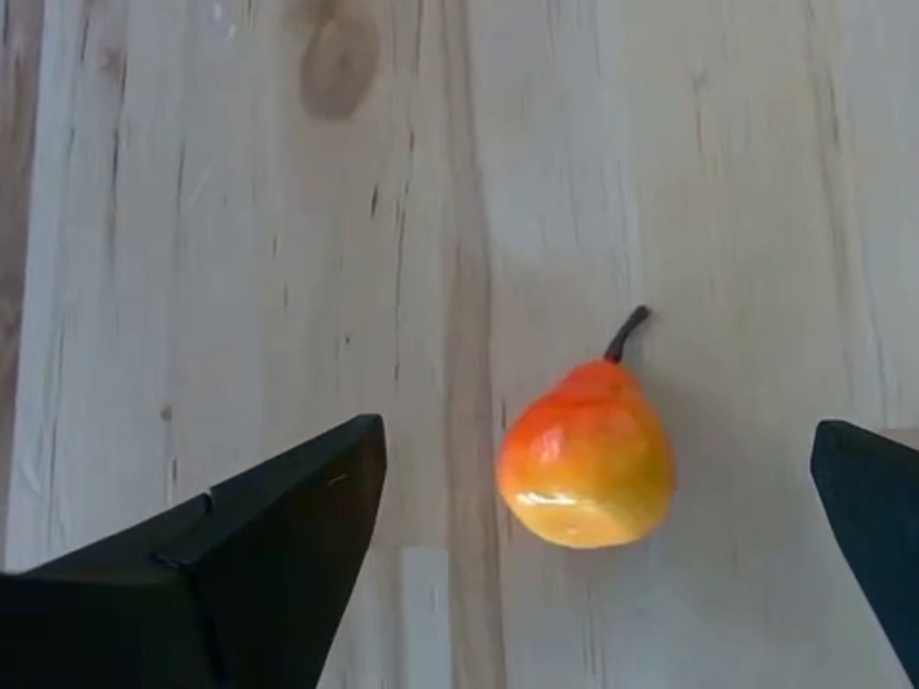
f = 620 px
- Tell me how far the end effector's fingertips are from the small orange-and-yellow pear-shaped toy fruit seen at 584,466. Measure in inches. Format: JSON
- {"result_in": 0.3}
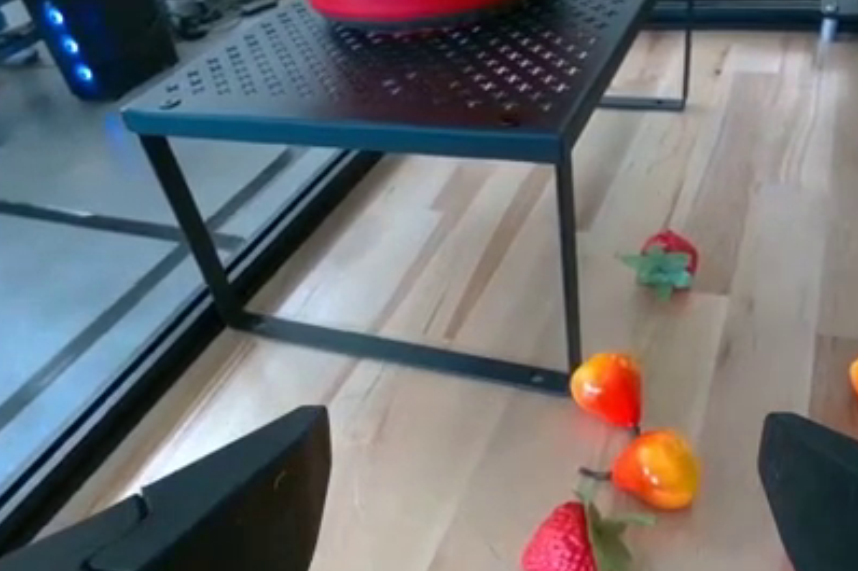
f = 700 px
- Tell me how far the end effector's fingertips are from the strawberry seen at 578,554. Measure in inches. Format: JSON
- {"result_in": 6.2}
